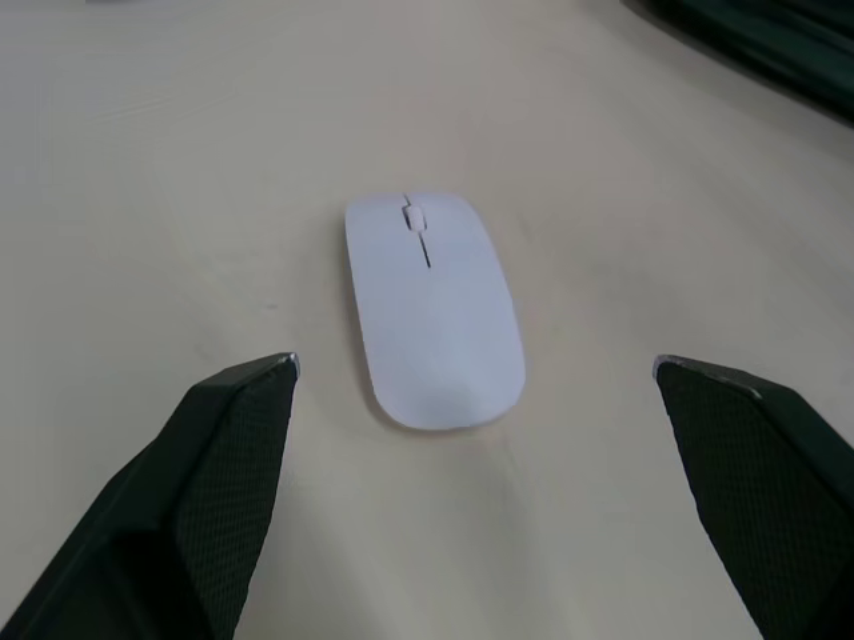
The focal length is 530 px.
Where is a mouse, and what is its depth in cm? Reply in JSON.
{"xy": [437, 314], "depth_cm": 19.0}
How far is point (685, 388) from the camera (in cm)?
9.0
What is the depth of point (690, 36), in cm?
35.5
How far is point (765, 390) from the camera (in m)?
0.073
